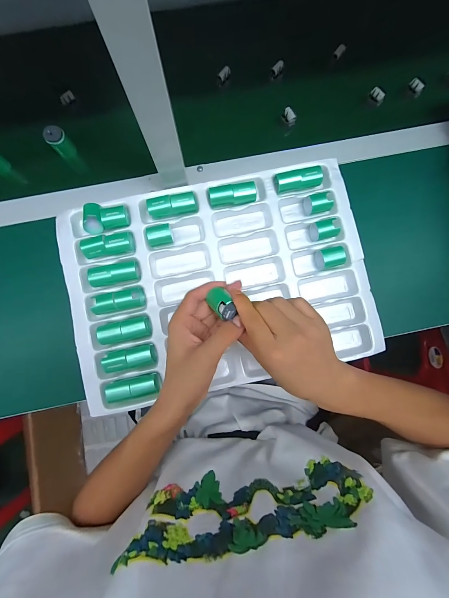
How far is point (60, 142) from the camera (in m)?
0.40
